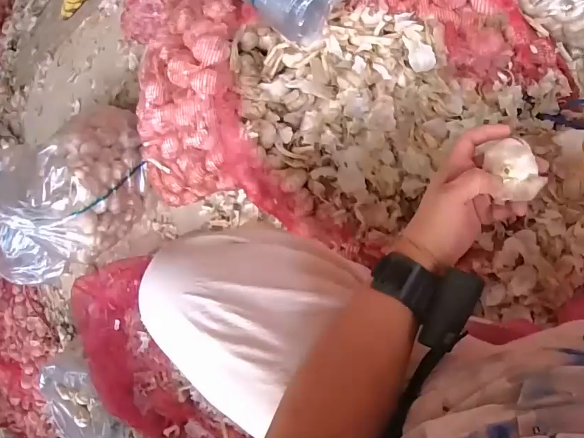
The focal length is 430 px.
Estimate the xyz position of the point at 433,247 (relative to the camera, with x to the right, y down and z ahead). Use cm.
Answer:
(12.0, 2.4, 35.6)

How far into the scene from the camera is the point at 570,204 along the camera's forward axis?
1.754ft

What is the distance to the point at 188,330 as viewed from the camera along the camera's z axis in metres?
0.388

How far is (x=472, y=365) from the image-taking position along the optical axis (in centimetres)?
32.0

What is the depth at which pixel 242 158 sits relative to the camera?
67.7cm

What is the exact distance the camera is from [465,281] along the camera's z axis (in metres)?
0.329

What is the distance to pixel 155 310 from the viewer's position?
405 mm

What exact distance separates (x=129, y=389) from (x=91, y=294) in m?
0.283

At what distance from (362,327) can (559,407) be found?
0.169 metres

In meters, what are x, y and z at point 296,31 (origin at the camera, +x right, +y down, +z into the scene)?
(-0.011, -0.247, 0.542)

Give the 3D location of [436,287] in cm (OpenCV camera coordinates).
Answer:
(12.1, 5.7, 34.5)

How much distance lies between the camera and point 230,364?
373 millimetres

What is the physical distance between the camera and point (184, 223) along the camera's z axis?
0.965m

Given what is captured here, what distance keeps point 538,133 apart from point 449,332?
384 mm

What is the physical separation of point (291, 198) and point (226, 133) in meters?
0.157

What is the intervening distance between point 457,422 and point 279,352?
0.176 m

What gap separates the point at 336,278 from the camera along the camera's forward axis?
44.7 cm

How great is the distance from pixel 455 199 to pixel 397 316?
0.109m
